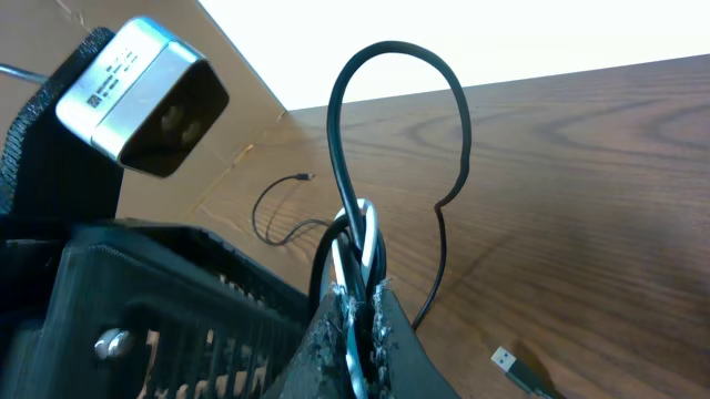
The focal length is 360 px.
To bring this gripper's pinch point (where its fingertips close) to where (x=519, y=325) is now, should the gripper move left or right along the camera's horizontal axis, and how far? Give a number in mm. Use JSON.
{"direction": "right", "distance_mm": 127}

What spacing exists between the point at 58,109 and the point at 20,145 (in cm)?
1.5

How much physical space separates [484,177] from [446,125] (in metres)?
0.137

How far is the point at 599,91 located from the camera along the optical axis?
38.8 cm

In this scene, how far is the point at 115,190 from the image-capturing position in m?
0.138

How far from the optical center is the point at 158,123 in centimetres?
11.5

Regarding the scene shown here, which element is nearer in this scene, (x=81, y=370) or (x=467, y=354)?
(x=81, y=370)

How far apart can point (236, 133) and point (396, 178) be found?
55.8 cm

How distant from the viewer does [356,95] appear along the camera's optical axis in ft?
2.405

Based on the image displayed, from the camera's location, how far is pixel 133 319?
0.276 feet

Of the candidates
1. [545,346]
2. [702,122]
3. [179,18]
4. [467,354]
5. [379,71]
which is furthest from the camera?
[179,18]

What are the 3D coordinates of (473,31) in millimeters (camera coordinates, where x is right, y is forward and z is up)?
(159, 469, 218)

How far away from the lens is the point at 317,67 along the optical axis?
73.6 centimetres

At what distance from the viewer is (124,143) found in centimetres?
10.7

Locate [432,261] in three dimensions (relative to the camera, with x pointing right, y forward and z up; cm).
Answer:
(8.0, 35.8, -6.3)

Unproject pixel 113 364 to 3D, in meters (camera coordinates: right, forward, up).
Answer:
(-0.054, 0.081, -0.038)

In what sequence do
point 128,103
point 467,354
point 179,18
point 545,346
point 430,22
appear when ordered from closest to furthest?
point 128,103 → point 545,346 → point 467,354 → point 430,22 → point 179,18

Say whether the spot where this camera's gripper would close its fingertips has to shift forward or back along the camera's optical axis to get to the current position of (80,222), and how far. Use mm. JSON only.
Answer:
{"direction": "forward", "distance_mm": 24}

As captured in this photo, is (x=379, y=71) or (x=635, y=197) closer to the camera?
(x=635, y=197)

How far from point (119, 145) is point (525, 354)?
0.903 ft

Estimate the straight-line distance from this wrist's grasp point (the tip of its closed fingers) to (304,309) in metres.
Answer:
0.067

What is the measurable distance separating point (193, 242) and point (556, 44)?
0.453 meters

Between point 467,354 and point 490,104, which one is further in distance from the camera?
point 490,104

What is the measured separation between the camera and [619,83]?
379mm

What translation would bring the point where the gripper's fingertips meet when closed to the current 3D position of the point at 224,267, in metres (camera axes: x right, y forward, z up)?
(-0.055, 0.061, 0.005)

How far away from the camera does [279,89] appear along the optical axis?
90.7cm

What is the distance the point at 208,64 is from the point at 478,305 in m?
0.273
